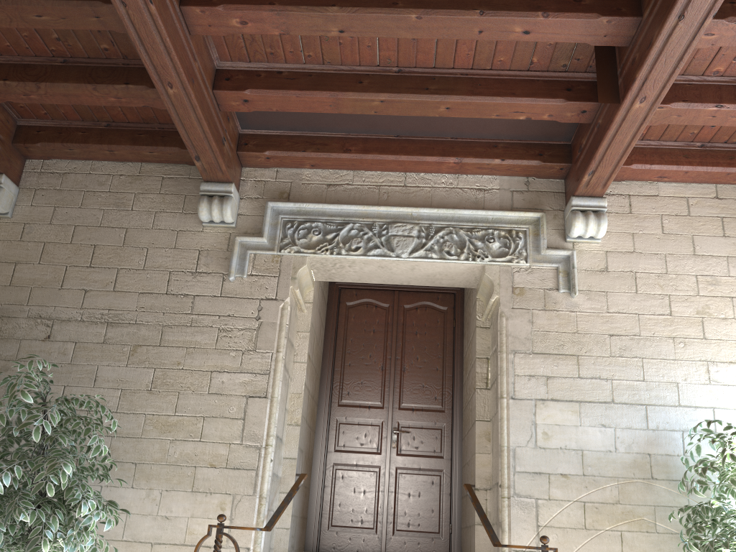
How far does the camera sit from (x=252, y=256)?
13.0 ft

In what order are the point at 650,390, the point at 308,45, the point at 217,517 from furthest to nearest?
the point at 650,390 > the point at 308,45 > the point at 217,517

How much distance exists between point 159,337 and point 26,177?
1.52 m

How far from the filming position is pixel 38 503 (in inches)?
108

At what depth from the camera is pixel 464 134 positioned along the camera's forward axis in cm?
396

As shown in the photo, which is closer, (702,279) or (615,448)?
(615,448)

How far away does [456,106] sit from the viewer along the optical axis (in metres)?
3.47

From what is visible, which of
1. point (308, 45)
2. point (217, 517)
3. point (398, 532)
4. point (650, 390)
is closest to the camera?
point (217, 517)

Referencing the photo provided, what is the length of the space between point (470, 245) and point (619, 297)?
3.06 ft

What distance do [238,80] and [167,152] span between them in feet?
2.83

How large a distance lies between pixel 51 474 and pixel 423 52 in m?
2.72

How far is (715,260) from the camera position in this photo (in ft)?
12.7

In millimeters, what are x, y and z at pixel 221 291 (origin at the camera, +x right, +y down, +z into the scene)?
(-895, -87, 3898)

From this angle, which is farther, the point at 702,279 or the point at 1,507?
the point at 702,279

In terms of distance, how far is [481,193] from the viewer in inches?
160

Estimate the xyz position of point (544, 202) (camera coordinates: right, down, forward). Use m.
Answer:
(1.12, -0.66, 4.04)

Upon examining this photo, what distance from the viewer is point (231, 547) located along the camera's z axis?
3.38m

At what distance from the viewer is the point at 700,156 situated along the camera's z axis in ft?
12.8

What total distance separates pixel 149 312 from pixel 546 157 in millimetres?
2617

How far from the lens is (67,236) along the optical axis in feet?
13.3

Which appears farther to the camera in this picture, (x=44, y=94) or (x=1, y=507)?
(x=44, y=94)

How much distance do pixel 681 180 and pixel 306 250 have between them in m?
2.40

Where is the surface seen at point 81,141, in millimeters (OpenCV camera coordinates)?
(-1842, -1058, 4095)
